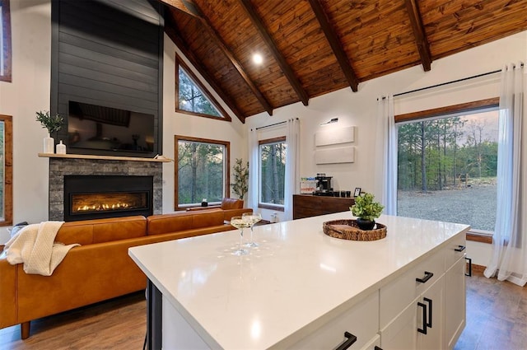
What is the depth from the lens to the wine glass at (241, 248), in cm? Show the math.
Opposite edges: (239, 216), (239, 255)
Actual size across the view: about 19.6 cm
Size in pixels = 255 - 216 = 39 px
Focal length: about 240 px
Depth = focal length * actual size / size in pixels = 240 * 19.6 / 39 = 120.6 cm
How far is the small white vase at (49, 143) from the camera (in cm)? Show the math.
Opposite edges: (49, 136), (49, 153)
Actual size across the view: about 29.3 cm
Size in pixels = 153 - 136 = 17 px
Depth = focal length * actual size / size in pixels = 240 * 29.3 / 17 = 413.6 cm
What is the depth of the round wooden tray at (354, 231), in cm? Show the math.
Opposite edges: (322, 226), (386, 234)
Actual size across the view: about 38.5 cm
Size in pixels = sqrt((386 - 322)^2 + (234 - 226)^2) = 64 px
Depth = focal length * actual size / size in pixels = 240 * 38.5 / 64 = 144.4 cm
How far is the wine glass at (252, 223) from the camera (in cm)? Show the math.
Opposite edges: (251, 213), (251, 247)
Actual size across the view: about 18.4 cm
Size in pixels = 247 - 213 = 34 px
Depth = focal length * actual size / size in pixels = 240 * 18.4 / 34 = 129.9 cm
